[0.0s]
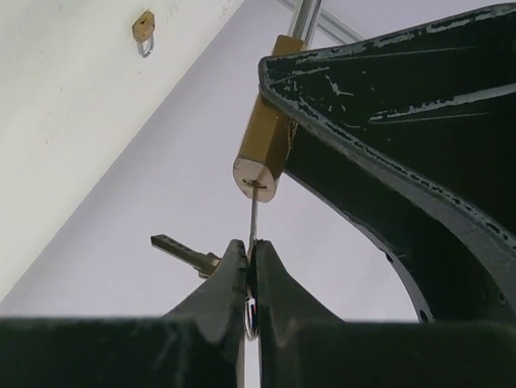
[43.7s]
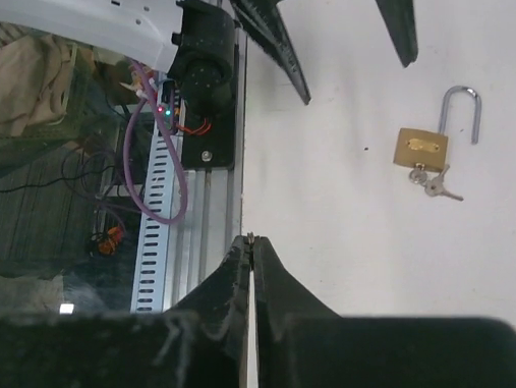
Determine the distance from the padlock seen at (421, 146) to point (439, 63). 5.5 inches
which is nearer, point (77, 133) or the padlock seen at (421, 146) The padlock seen at (421, 146)
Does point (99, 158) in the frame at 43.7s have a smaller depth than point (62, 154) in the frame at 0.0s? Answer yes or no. No
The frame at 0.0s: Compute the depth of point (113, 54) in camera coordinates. 17.9 inches
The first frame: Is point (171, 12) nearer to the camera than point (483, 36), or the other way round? Point (483, 36)
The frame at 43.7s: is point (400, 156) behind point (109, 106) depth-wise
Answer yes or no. No
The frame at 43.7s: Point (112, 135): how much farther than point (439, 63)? 21.4 inches
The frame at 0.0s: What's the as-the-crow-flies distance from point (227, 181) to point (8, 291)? 16.0 inches
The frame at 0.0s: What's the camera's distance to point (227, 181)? 29.6 inches
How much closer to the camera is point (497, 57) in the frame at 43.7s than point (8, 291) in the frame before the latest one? 4.0 inches
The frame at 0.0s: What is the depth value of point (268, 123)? 4.9 inches
